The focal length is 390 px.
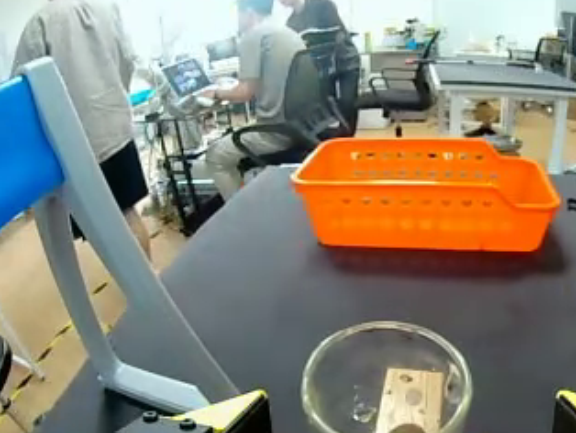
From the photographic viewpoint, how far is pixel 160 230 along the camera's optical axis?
98.03 inches

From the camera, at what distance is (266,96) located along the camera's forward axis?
1.72m

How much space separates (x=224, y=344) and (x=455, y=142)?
14.80 inches

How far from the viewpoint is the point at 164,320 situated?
22.8 cm

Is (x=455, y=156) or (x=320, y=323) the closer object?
(x=320, y=323)

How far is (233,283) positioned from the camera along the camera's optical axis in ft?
1.43

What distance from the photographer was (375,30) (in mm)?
4566

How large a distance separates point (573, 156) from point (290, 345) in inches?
124.43

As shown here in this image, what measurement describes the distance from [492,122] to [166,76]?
9.314ft

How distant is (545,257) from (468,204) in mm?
114

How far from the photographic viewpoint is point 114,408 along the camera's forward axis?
0.999 ft

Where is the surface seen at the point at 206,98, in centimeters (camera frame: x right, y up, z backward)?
(-44.0, 59.0, -189.3)

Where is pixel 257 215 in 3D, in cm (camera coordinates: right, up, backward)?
(-4.5, 0.2, -57.1)

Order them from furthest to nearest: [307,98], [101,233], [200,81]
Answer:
[200,81], [307,98], [101,233]

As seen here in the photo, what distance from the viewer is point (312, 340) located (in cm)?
33.4

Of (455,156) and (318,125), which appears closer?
(455,156)

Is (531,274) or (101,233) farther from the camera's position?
(531,274)

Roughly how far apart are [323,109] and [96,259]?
169.5cm

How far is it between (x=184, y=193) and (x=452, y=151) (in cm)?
222.6

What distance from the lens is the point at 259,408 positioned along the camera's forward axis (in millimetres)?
98

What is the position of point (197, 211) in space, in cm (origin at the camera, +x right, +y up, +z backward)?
(-58.4, 3.7, -244.2)

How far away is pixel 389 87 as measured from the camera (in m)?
2.76

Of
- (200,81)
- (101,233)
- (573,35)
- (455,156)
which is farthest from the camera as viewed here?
(573,35)
